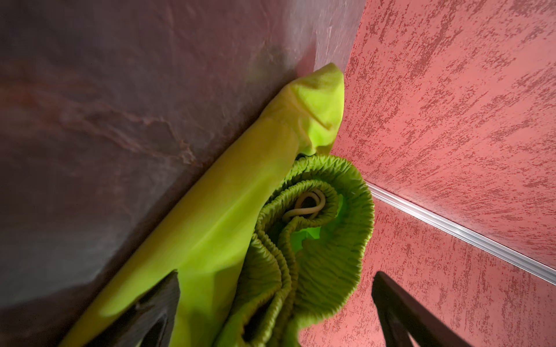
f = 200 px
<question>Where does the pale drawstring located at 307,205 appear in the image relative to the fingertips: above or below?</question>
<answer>above</answer>
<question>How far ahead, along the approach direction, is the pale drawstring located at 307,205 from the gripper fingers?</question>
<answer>~0.059 m</answer>
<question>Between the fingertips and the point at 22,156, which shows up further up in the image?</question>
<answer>the point at 22,156</answer>
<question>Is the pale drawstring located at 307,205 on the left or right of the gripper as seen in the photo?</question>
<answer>right</answer>
